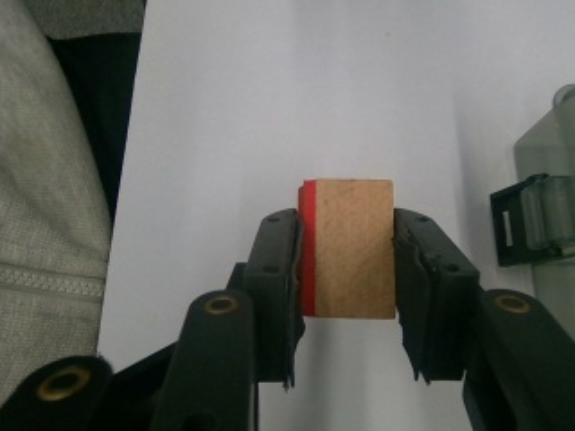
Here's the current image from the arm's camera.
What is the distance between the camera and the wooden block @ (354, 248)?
0.083 m.
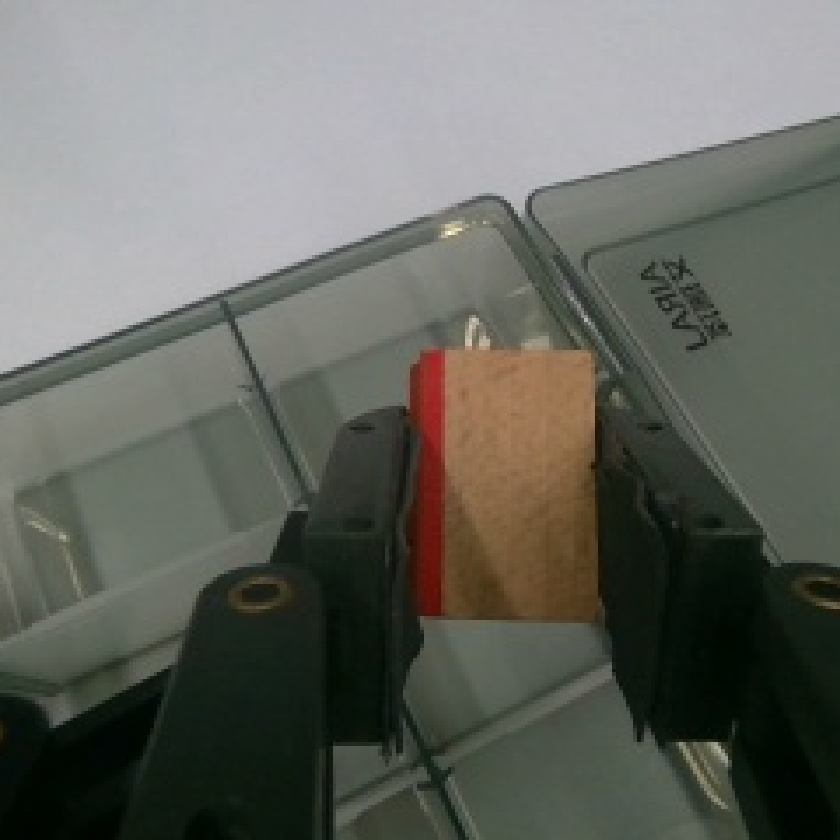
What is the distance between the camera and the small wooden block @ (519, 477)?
0.084 m.
